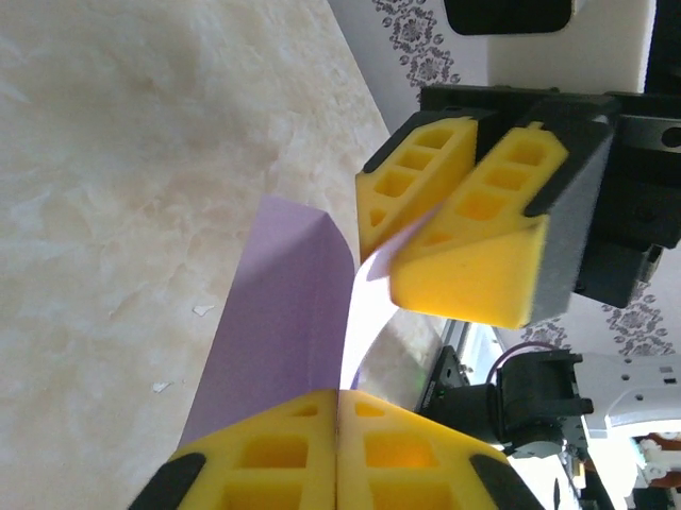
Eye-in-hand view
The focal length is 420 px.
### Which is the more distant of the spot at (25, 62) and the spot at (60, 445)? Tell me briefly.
Farther: the spot at (25, 62)

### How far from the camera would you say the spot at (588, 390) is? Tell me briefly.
Estimated at 35.8 cm.

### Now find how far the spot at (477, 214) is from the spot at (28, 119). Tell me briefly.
Around 22.2 cm, point to point.

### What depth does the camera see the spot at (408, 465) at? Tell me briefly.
It's roughly 7.3 cm from the lens.

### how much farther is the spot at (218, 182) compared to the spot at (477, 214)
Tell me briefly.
19.0 cm farther.

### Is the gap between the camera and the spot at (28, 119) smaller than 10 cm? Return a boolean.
False

